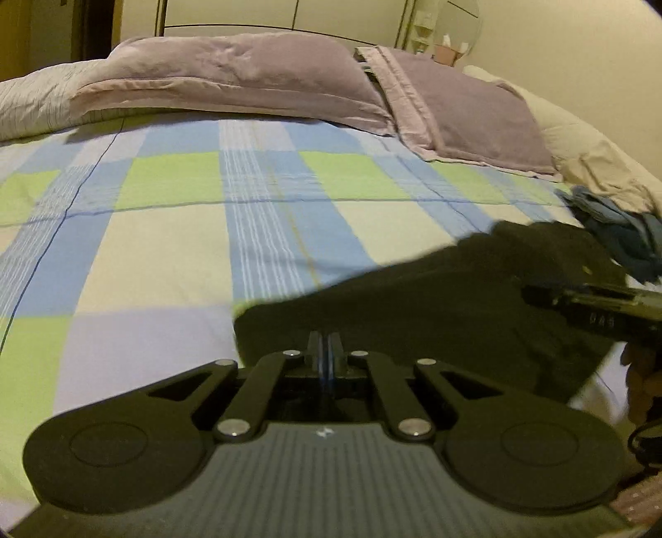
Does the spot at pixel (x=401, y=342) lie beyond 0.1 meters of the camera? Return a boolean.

True

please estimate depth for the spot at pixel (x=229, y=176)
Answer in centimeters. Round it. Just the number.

41

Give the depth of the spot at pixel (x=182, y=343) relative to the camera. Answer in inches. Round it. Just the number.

8

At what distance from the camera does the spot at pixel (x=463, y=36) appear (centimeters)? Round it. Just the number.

136

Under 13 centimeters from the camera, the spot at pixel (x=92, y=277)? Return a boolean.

False

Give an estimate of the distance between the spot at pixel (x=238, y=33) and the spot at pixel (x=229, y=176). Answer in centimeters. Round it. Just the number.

178

